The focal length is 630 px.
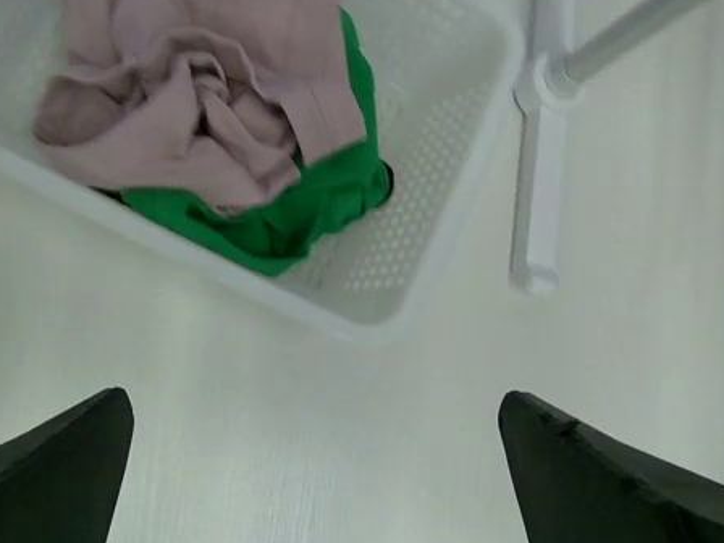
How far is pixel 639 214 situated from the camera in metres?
0.591

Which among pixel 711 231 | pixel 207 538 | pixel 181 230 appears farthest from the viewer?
pixel 711 231

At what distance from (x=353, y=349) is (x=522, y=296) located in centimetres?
15.7

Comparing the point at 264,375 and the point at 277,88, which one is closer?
the point at 277,88

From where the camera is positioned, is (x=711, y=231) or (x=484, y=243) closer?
(x=484, y=243)

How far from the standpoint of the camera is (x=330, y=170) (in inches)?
15.83

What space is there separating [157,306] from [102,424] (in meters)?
0.331

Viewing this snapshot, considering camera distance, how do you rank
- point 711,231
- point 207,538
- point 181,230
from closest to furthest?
point 181,230
point 207,538
point 711,231

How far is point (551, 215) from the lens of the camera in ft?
1.764

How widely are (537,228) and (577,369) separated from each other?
12.5cm

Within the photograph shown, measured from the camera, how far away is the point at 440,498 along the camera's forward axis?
0.480 meters

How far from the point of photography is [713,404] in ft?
1.906

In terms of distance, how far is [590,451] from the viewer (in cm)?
10.1

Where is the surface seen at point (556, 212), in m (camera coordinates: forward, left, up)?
(0.540, -0.162, 0.048)

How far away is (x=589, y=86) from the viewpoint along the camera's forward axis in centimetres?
59.9

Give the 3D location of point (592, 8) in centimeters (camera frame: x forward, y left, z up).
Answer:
(61.7, -21.4, 24.4)

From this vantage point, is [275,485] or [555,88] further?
[555,88]

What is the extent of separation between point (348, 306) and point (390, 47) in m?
0.209

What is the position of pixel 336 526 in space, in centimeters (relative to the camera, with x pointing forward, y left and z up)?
(45.1, 1.8, -18.8)

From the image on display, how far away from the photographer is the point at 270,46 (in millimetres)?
380

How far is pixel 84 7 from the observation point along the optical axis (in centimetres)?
37.5

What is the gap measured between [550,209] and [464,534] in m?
0.273

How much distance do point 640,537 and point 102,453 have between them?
0.098m
